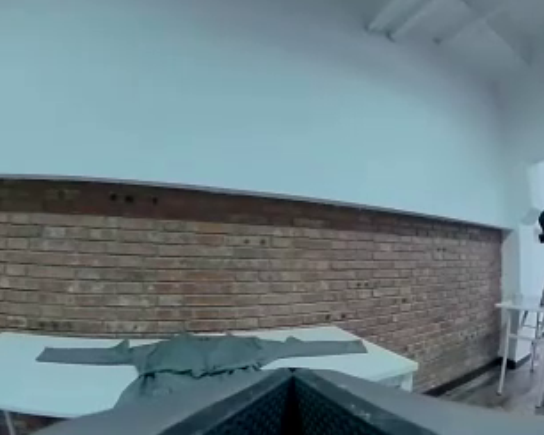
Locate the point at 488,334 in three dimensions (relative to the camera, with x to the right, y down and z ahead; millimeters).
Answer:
(2048, 1085, 1952)

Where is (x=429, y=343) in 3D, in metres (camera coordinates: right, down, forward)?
(1.159, 0.921, 1.659)

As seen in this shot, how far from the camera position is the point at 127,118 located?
3.564 feet

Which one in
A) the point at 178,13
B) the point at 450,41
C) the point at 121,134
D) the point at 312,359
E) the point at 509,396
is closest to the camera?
the point at 312,359

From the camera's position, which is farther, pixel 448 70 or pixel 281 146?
pixel 448 70

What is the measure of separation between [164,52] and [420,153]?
1657 mm

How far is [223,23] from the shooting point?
1307 mm

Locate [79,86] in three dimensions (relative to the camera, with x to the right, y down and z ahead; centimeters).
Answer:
(-87.1, -60.7, 102.6)

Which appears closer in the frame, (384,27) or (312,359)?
(312,359)

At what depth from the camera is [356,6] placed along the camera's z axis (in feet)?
5.586

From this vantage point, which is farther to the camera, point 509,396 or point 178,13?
point 509,396

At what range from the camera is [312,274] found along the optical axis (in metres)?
1.424

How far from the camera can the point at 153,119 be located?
1.125m

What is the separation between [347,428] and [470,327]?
2.607 meters

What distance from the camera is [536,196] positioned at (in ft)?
6.572

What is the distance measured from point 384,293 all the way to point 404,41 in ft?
6.479

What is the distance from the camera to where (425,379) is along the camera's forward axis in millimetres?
1614

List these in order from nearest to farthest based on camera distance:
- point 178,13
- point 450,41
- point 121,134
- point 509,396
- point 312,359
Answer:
point 312,359, point 121,134, point 178,13, point 509,396, point 450,41

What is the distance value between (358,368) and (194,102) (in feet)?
4.238

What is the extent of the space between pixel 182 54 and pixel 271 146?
64.8 centimetres

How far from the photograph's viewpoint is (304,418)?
0.287 feet

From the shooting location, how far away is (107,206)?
113.5 centimetres

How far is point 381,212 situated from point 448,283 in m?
0.883
